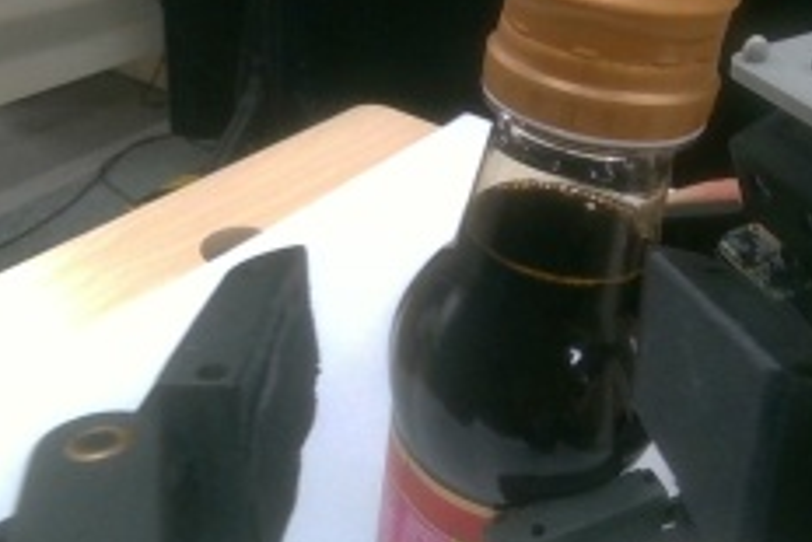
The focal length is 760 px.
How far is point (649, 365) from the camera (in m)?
0.102
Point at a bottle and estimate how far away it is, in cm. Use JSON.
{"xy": [519, 431], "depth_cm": 15.5}
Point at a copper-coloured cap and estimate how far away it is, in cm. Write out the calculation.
Pixel: (607, 40)
Edge pixels: (501, 16), (716, 67)
Apparent span = sqrt((716 - 501)^2 + (67 - 16)^2) = 221 px
Actual span: about 3.7 cm
Depth = focal length * actual span / apparent span = 760 * 3.7 / 221 = 12.7 cm
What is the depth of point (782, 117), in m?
0.174
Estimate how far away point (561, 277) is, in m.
0.145
